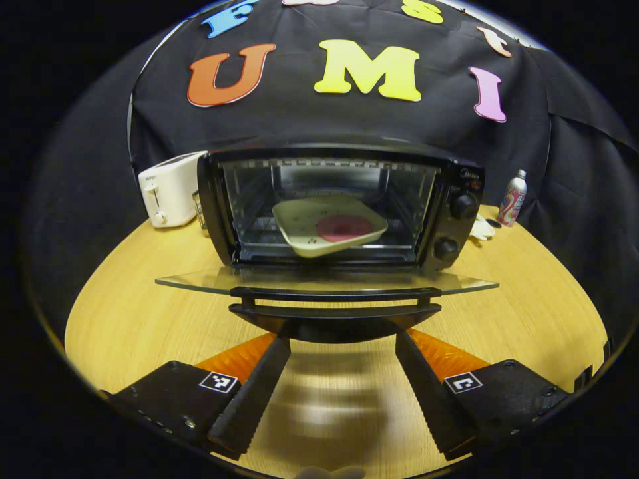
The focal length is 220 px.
Distance from camera to the pale plate at (330, 226): does it exceed 140mm? Write 1 for yes and 0 for no. 1
what is distance of pixel (267, 213) to the camera
I need it in millimeters. Answer in a sentence. I'd estimate 371mm.
Can you tell how far the drink can at (510, 197) is from the camera? I need it in millimeters. Tell me briefly. About 400mm from the camera.
Of the two, pixel (307, 394) and pixel (239, 322), which one is farther back? Answer in a sentence. Pixel (239, 322) sits farther back.
Checking: how far is the drink can at (510, 197) from the black electric oven at (336, 199)? I need it in millimeters. Answer in a sentence. I get 496mm.
